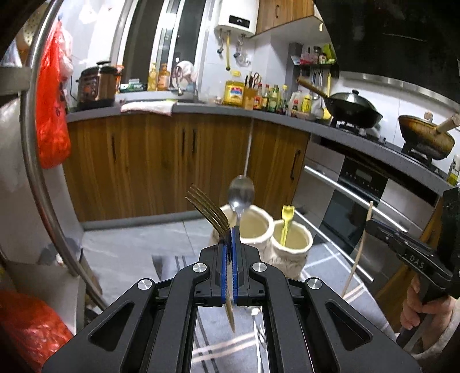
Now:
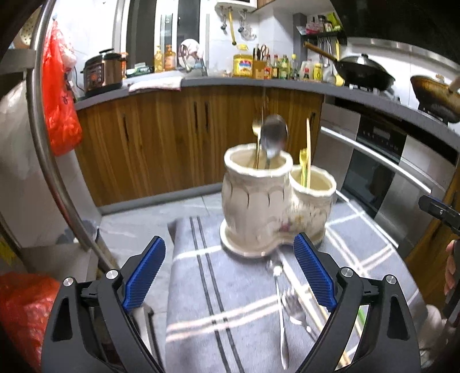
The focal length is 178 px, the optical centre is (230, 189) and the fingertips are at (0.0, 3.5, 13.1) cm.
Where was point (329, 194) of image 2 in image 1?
[305, 251]
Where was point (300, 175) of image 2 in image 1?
[280, 229]
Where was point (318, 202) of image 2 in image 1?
[294, 257]
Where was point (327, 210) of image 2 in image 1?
[302, 263]
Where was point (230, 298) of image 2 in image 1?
[213, 334]
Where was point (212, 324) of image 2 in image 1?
[199, 355]
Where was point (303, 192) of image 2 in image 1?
[281, 249]
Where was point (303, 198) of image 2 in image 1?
[281, 254]
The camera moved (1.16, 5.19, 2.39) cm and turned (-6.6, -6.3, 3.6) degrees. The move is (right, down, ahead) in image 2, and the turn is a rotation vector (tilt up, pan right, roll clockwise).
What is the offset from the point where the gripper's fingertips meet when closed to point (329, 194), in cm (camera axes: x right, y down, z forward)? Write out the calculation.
Match in image 1: (305, 251)
Lens distortion: too large to triangulate
Depth by eye ≈ 21.4 cm
Right of the camera ≈ 13.3 cm
Down from the camera ≈ 0.7 cm
From the fingertips = (right, down, depth) − fingertips = (13.3, 0.7, 21.4) − (0.0, 3.5, 13.1) = (13.3, -2.8, 8.3) cm
Between the fingers? no
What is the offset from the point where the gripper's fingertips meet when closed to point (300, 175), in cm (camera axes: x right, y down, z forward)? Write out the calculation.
Match in image 1: (280, 229)
Lens distortion: too large to triangulate
Depth by eye ≈ 27.3 cm
Right of the camera ≈ 11.3 cm
Down from the camera ≈ -2.4 cm
From the fingertips = (right, down, depth) − fingertips = (11.3, -2.4, 27.3) − (0.0, 3.5, 13.1) = (11.3, -5.9, 14.2) cm
Between the fingers? no
